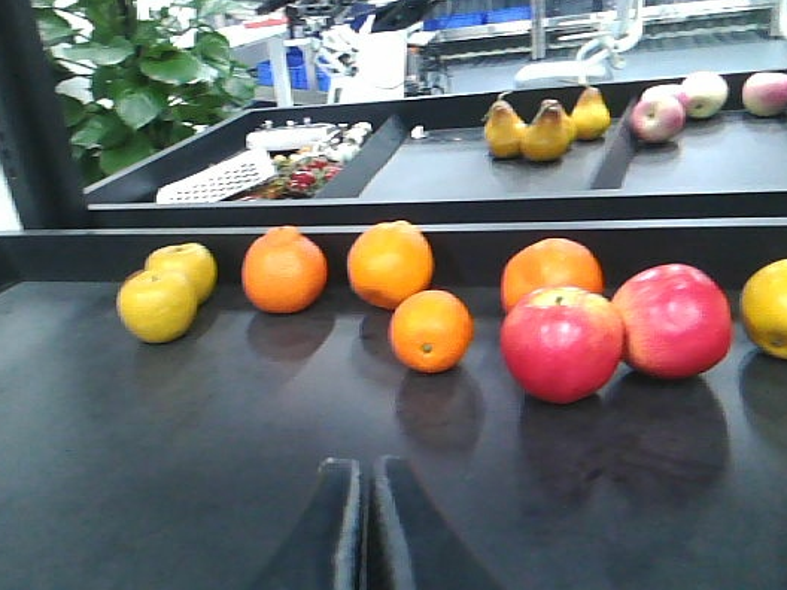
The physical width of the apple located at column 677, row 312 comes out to 8.0 centimetres.
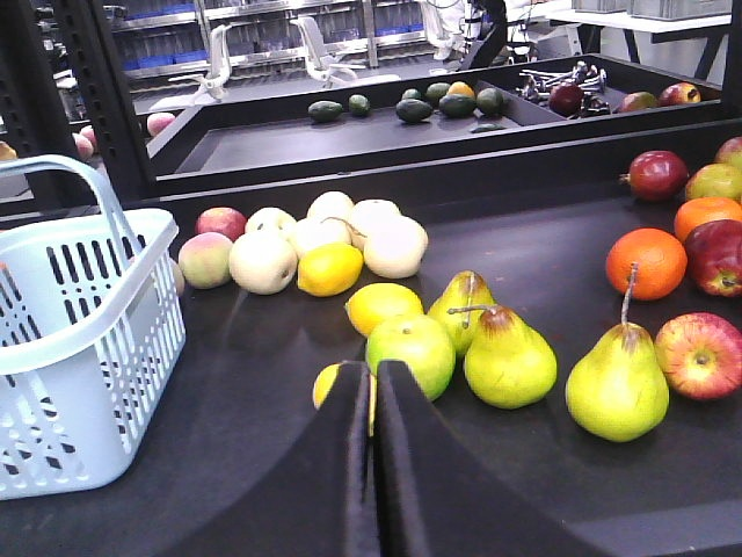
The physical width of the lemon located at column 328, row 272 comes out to 7.9 centimetres.
